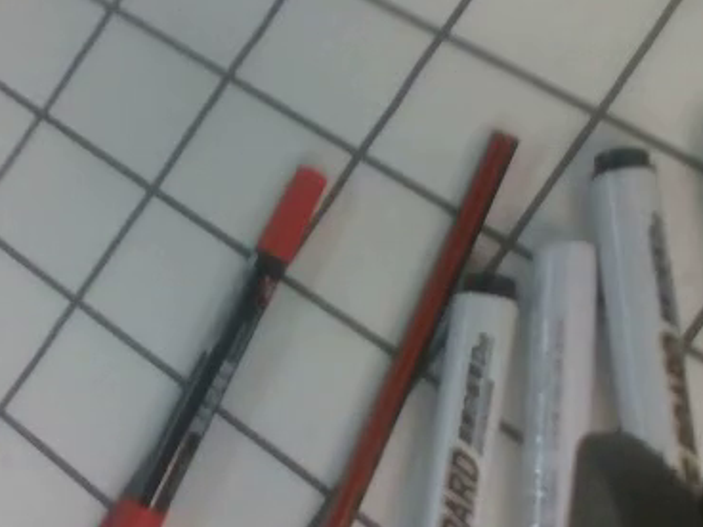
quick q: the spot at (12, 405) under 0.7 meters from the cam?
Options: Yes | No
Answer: Yes
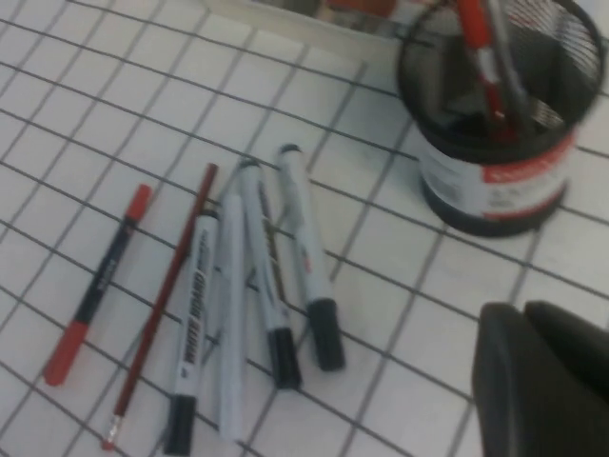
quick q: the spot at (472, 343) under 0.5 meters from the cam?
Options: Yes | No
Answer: Yes
